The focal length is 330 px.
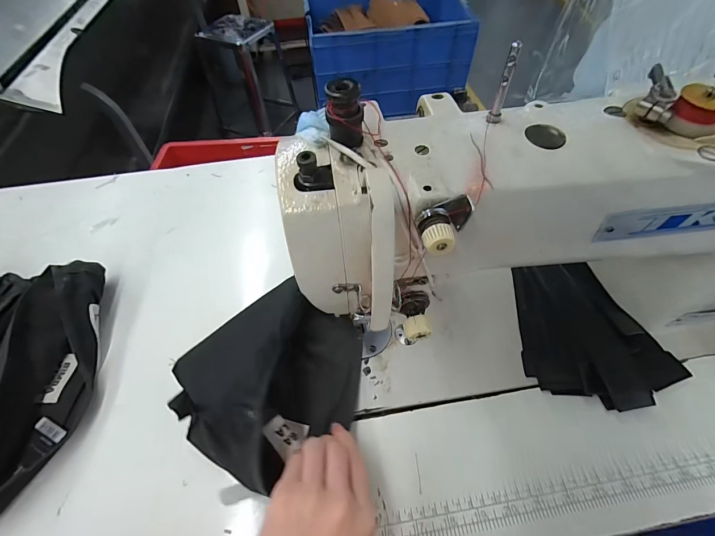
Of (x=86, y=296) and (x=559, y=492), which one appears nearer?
(x=559, y=492)

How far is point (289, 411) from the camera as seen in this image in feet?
0.979

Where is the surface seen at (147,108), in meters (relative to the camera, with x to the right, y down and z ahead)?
(-1.021, -0.780, 1.602)

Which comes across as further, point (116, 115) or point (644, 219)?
point (116, 115)

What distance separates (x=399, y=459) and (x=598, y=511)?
15.7 centimetres

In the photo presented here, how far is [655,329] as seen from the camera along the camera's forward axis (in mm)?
331

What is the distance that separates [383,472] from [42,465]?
0.298 metres

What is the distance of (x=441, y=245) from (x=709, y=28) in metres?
0.607

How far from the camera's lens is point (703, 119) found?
17.0 centimetres

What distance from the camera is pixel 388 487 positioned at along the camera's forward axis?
271 mm

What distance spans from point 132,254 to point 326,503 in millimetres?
390

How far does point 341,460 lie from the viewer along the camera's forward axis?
23.4cm

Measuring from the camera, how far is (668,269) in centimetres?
29.6

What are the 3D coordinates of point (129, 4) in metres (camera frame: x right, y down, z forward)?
(-1.002, -1.163, 1.446)

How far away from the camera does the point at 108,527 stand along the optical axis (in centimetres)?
26.2

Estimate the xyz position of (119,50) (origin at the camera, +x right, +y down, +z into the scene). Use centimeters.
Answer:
(-101.2, -92.5, 139.8)

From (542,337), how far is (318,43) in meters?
1.923

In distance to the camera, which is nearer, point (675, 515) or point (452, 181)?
point (452, 181)

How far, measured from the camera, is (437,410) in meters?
0.302

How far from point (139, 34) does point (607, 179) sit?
205.4cm

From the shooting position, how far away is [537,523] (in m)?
0.255

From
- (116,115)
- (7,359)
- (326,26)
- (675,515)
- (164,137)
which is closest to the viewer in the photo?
(675,515)

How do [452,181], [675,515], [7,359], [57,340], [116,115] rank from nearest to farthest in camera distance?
[452,181], [675,515], [7,359], [57,340], [116,115]
